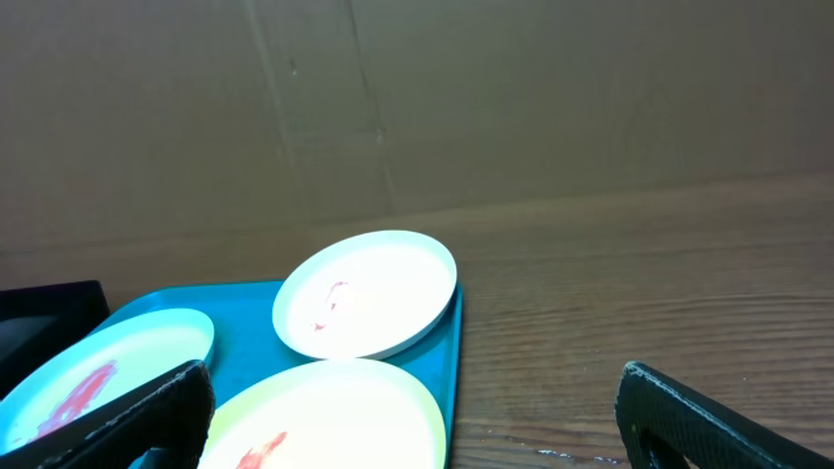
[request] What direction should the gripper shift laterally to get farther from the turquoise tray at (x=253, y=356)?
[reply] Right.
[request] In terms of horizontal position, does the gripper sit left of the light blue round plastic plate at (x=160, y=339)?
[reply] No.
